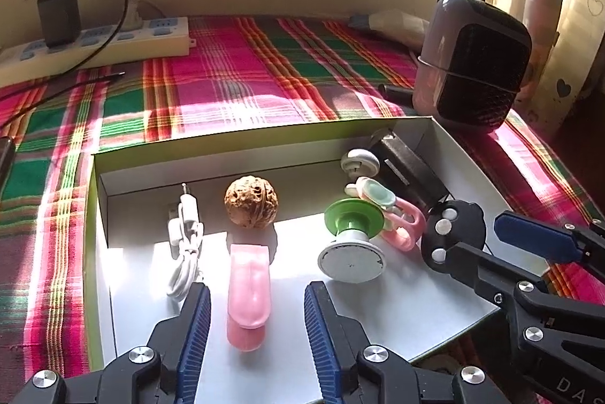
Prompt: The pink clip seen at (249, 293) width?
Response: I'd put it at 18 mm.

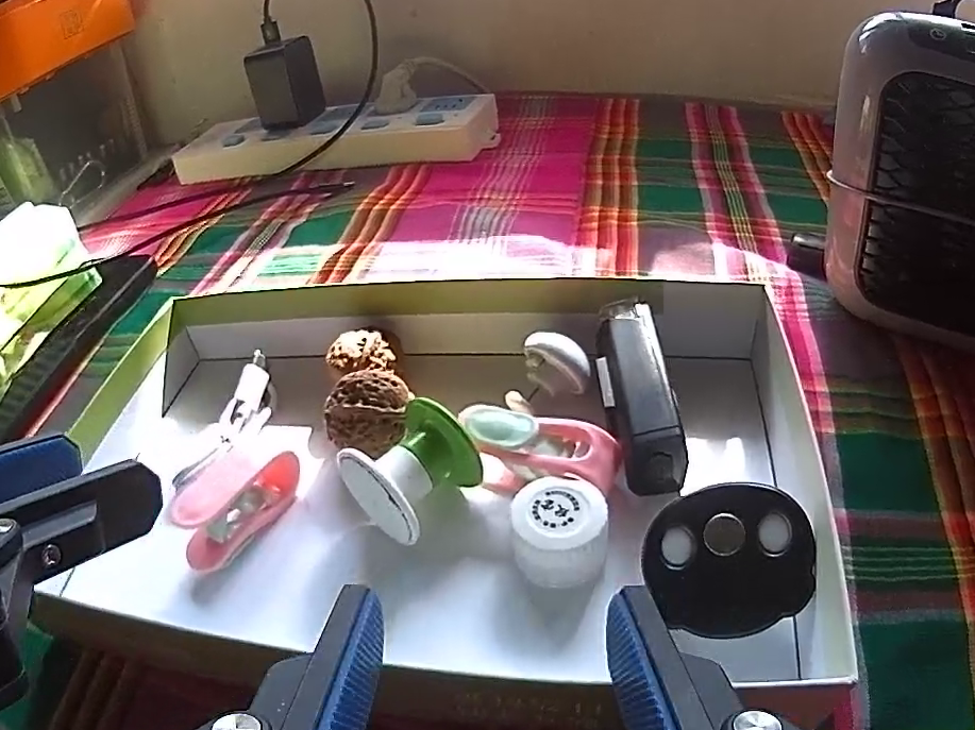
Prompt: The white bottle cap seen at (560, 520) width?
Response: I'd put it at 25 mm.

